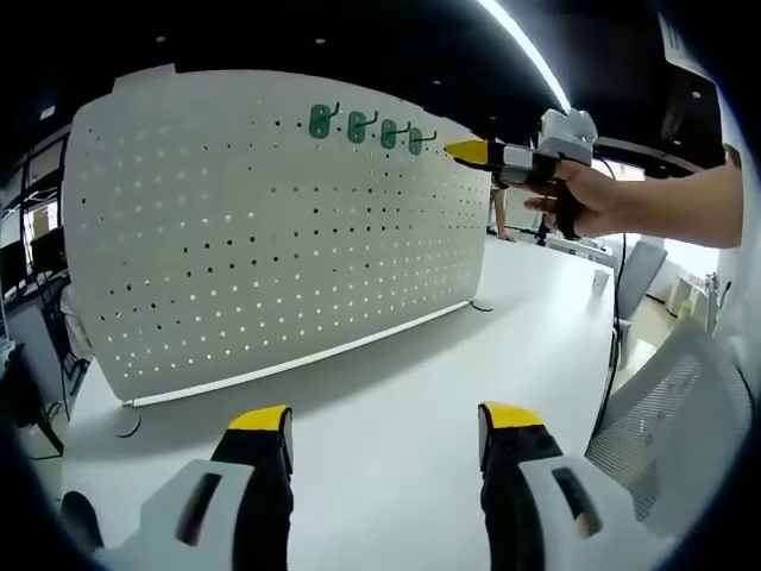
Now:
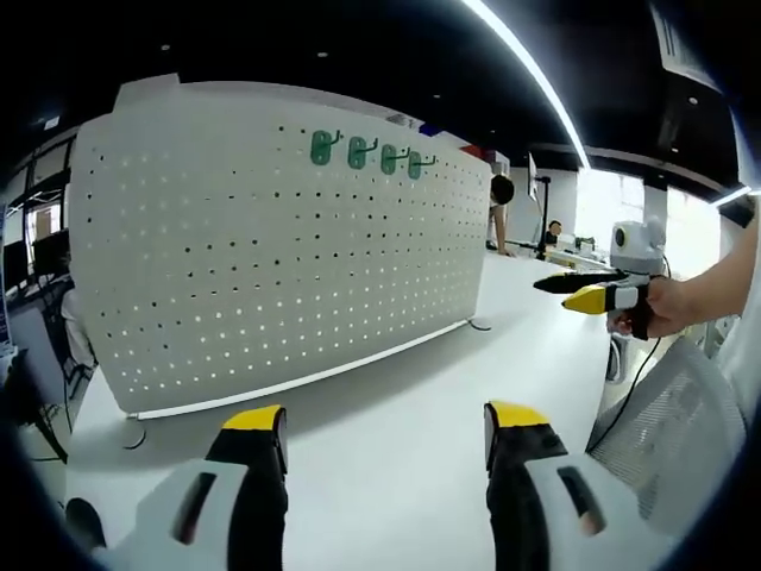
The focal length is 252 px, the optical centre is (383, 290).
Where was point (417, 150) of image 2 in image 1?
[418, 126]
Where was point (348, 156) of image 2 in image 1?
[348, 130]
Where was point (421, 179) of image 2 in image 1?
[422, 155]
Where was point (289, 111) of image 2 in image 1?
[286, 85]
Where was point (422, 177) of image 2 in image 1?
[423, 153]
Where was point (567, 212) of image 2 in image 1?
hidden
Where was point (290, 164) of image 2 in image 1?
[289, 137]
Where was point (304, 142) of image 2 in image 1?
[303, 115]
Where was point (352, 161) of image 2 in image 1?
[352, 135]
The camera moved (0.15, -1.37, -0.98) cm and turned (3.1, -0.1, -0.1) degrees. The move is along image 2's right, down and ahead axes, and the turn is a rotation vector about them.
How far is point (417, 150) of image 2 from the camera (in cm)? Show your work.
Same point in image 1: (418, 126)
Lens distortion: too large to triangulate
Estimated depth ≈ 34.7 cm
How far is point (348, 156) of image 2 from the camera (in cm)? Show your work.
Same point in image 1: (348, 130)
Lens distortion: too large to triangulate
Estimated depth ≈ 28.4 cm
